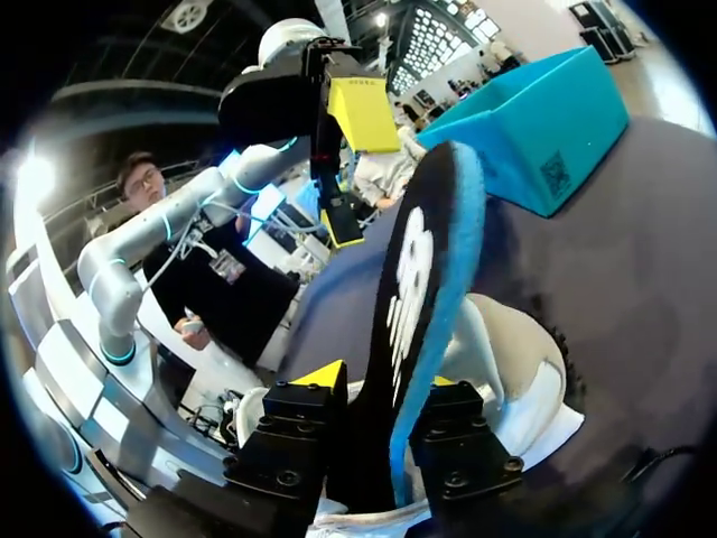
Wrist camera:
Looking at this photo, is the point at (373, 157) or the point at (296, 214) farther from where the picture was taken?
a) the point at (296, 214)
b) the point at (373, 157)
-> a)
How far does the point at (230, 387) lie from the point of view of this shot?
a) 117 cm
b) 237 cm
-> b)
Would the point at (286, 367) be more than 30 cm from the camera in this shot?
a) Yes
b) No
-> a)
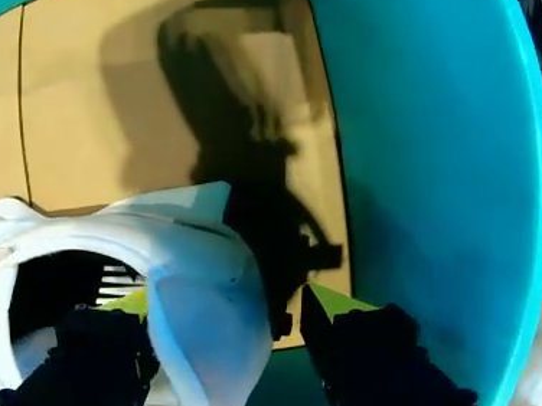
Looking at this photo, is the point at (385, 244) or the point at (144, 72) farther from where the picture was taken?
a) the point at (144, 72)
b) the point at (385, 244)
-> a)
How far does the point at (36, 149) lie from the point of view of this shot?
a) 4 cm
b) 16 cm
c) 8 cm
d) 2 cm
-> b)
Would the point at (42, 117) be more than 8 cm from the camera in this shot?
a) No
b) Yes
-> b)
